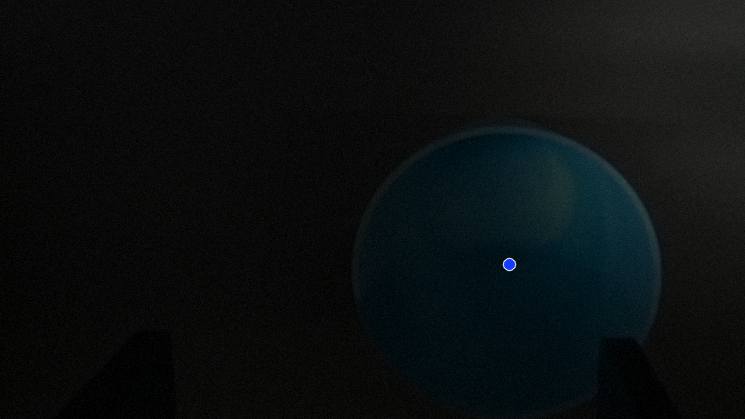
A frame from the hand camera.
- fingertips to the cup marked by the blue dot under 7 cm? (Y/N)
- N
